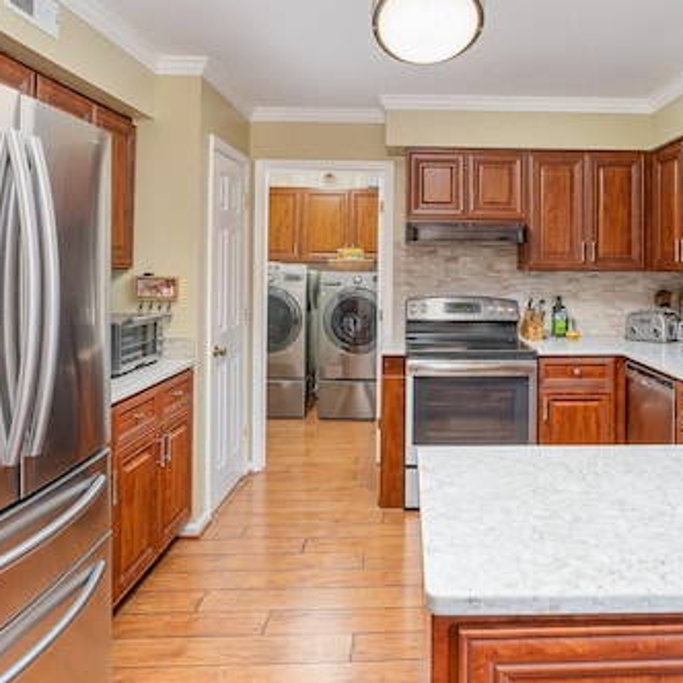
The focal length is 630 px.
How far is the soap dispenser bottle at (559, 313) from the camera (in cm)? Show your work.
Endpoints: (559, 295), (559, 337)
Real span ≈ 27.8 cm
Span in the image = 337 − 295 = 42 px
Distance from the camera = focal length × real span / span in the image = 630 × 27.8 / 42 = 417.0 cm
